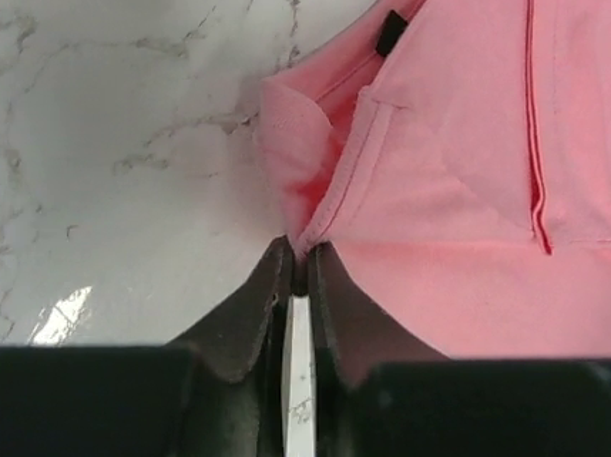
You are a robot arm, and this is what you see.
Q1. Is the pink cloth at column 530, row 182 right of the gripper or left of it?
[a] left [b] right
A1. b

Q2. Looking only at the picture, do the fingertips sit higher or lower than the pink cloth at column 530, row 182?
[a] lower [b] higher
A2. a

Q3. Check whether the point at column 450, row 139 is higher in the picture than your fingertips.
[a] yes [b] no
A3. a

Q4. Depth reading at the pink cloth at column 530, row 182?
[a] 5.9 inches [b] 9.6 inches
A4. b

